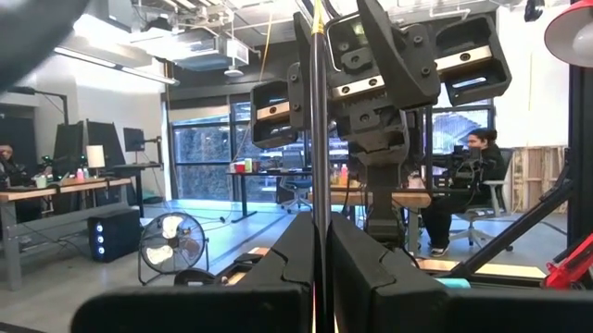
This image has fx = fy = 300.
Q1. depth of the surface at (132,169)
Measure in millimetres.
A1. 3775

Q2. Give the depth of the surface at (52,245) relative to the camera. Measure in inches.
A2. 131.0

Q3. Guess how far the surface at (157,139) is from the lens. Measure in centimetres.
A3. 520.8

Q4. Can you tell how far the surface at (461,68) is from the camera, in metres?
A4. 0.200

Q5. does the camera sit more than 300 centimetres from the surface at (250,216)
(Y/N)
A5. Y

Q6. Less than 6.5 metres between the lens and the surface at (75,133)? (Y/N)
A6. Y

